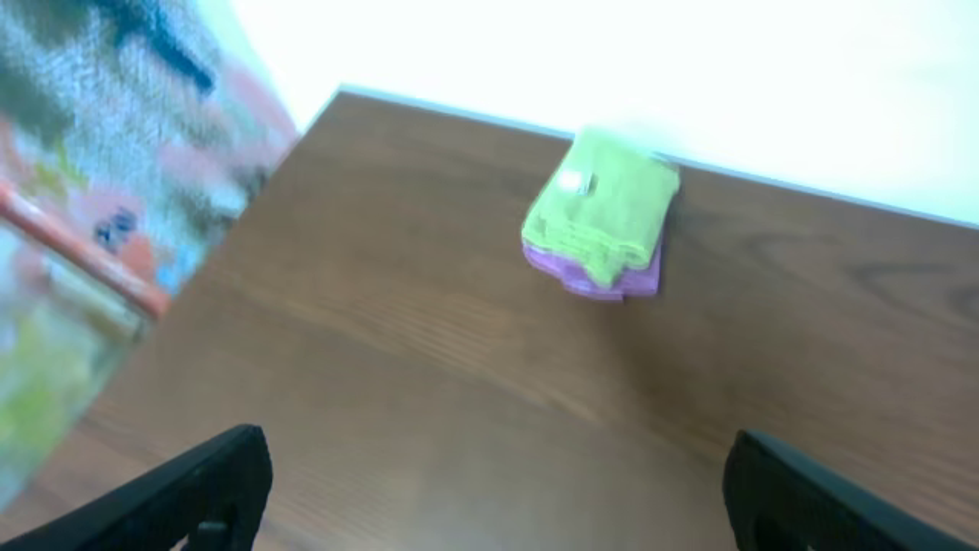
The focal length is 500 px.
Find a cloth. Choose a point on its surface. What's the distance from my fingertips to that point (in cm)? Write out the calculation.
Where the fingertips would meet: pixel (489, 452), depth: about 9.5 cm
Cloth: pixel (597, 227), depth: about 47.8 cm
Ahead = object depth - fingertip depth = 47.8 - 9.5 = 38.3 cm
Right of the fingertips: about 10.0 cm
Down from the fingertips: about -8.1 cm
Straight-line distance = sqrt(ahead^2 + right^2 + down^2) = sqrt(38.3^2 + 10.0^2 + (-8.1)^2) = 40.4 cm
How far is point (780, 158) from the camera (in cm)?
59.8
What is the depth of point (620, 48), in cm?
57.3
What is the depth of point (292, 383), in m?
0.52
